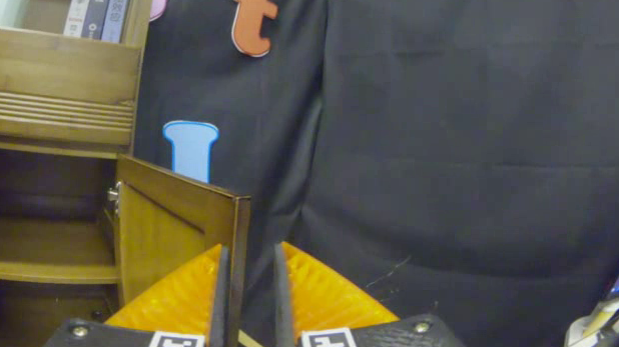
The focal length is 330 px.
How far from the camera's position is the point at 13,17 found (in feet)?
0.963

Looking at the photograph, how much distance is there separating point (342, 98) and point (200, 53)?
45.8cm

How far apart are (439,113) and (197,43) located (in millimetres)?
699

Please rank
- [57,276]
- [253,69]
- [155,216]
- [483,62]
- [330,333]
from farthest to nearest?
[253,69] → [483,62] → [57,276] → [155,216] → [330,333]

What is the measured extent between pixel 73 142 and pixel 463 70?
33.92 inches

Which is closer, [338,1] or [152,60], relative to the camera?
[152,60]

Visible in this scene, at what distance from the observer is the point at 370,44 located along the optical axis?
3.060 feet

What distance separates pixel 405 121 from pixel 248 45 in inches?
20.94

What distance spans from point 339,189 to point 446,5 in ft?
2.287

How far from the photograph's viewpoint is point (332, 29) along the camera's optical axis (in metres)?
1.032

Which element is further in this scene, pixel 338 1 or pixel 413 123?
pixel 338 1

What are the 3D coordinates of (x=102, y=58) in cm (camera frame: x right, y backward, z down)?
(-24.5, -30.3, -14.9)

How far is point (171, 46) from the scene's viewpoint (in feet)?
2.445

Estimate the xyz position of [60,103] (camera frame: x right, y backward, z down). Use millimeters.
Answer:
(-279, -277, -78)

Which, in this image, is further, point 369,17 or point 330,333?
point 369,17

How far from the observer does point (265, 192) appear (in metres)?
0.951

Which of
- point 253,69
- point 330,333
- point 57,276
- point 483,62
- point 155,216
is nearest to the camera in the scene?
point 330,333

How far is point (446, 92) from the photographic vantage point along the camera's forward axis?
0.779 meters

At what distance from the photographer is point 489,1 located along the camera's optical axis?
2.261ft

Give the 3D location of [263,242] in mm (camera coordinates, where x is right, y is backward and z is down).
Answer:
(-130, -961, 242)

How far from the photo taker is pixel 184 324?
8.6 cm

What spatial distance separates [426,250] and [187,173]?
64.7 centimetres

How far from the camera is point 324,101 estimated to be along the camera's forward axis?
1.029m
